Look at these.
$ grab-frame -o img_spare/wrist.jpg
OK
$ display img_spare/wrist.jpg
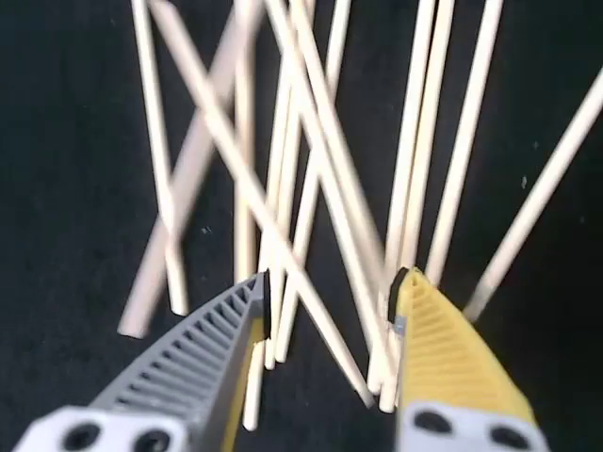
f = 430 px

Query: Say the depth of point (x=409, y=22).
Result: 0.169 metres
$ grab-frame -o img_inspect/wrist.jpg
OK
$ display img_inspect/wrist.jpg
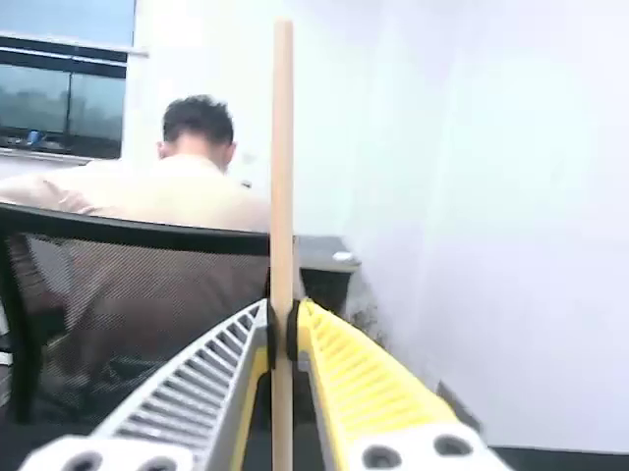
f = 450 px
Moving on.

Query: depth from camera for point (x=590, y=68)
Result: 1.184 metres
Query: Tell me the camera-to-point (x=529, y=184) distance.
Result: 1.347 metres
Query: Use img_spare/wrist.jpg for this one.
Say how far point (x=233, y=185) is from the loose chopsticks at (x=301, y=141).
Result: 0.036 metres
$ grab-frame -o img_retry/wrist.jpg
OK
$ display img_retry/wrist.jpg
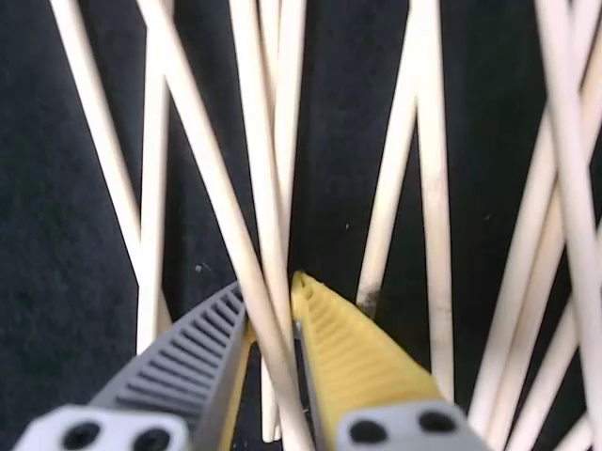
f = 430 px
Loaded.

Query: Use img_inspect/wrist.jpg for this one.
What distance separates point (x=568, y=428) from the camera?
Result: 1.132 metres
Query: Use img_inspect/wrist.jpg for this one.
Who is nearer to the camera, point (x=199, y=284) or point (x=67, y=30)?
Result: point (x=199, y=284)
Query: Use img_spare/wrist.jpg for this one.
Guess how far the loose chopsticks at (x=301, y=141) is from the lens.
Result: 0.170 metres
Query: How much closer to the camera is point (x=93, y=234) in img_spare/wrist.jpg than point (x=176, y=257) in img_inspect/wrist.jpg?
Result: 0.504 metres
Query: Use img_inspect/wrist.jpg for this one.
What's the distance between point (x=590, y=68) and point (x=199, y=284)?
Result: 1.158 metres
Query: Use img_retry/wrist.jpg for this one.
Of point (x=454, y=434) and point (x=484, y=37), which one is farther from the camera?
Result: point (x=484, y=37)
